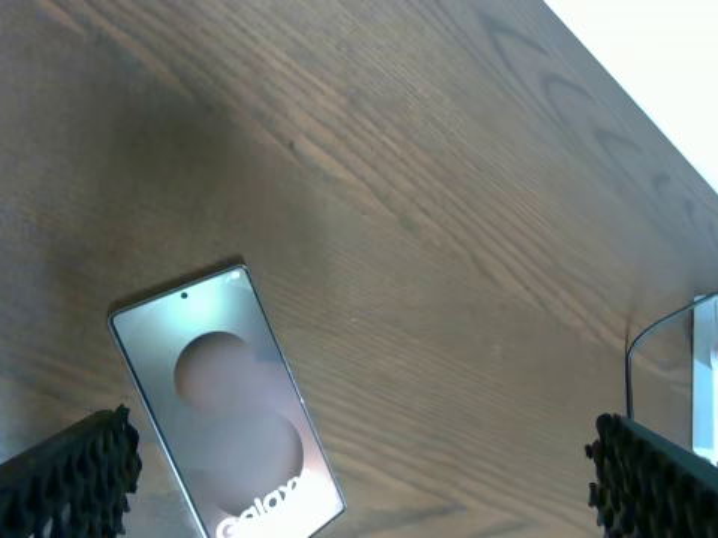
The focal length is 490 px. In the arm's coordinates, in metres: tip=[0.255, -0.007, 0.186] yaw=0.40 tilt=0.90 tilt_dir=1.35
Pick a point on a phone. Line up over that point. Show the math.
Phone: at (216, 386)
Where the gripper would land: (148, 404)
Offset right in the picture: about 0.034 m
Offset up in the picture: about 0.009 m
Picture right, in the arm's axes = (cos(yaw), sin(yaw)) = (cos(0.40), sin(0.40)) = (0.921, 0.389)
Picture up, in the arm's axes = (-sin(yaw), cos(yaw)) = (-0.389, 0.921)
Move = offset right * picture right + offset up * picture up = 0.034 * (0.921, 0.389) + 0.009 * (-0.389, 0.921) = (0.028, 0.022) m
New position = tip + move = (0.255, -0.007) + (0.028, 0.022) = (0.283, 0.015) m
Distance to move = sqrt(0.028^2 + 0.022^2) = 0.036 m
Lined up before moving (within 0.02 m)? 0.036 >= 0.02, so no
